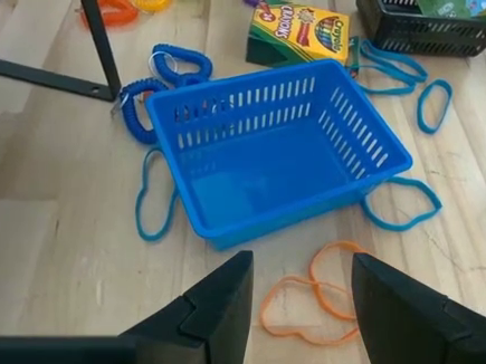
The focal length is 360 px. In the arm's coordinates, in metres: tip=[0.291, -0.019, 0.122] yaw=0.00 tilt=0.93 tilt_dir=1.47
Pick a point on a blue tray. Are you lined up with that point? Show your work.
Blue tray: at (282, 146)
Where the gripper would land if lowered vertically: (262, 349)
Offset right in the image ≈ 0.012 m
Offset up in the image ≈ 0.160 m
Image right, in the arm's axes = (cos(yaw), sin(yaw)) = (cos(0.00), sin(0.00)) = (1.000, 0.000)
Image up, in the arm's axes = (-sin(yaw), cos(yaw)) = (0.000, 1.000)
Move = offset right × image right + offset up × image up = 0.012 × (1.000, 0.000) + 0.160 × (0.000, 1.000) = (0.012, 0.160) m
Target = tip + move = (0.291, -0.019) + (0.012, 0.160) = (0.303, 0.141) m
Distance to move = √(0.012² + 0.160²) = 0.160 m
Lined up (within 0.02 m)? 0.160 ≥ 0.02, so no
